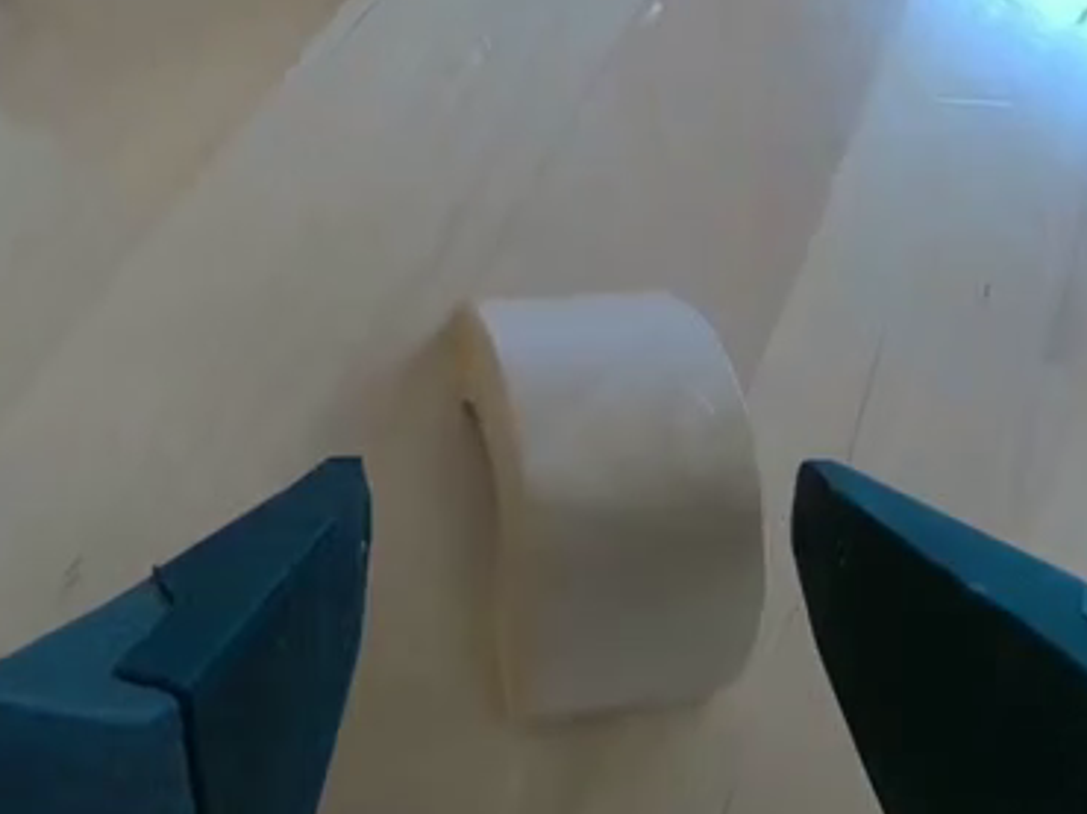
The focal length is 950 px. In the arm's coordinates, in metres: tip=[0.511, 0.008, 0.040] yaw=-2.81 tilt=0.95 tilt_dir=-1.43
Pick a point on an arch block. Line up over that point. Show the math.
Arch block: pixel (612, 498)
Spot straight below the gripper: (538, 563)
Gap right in the image ~ 0.009 m
Gap up in the image ~ 0.008 m
Image right, in the arm's axes = (cos(yaw), sin(yaw)) = (cos(-2.81), sin(-2.81)) = (-0.946, -0.326)
Image up, in the arm's axes = (-sin(yaw), cos(yaw)) = (0.326, -0.946)
Move = gap right * image right + gap up * image up = 0.009 * (-0.946, -0.326) + 0.008 * (0.326, -0.946) = (-0.006, -0.011) m
Goal = tip + move = (0.511, 0.008) + (-0.006, -0.011) = (0.505, -0.003) m
Distance to move = sqrt((-0.006)**2 + (-0.011)**2) = 0.013 m
Lined up already (within 0.02 m)? 0.013 < 0.02, so yes
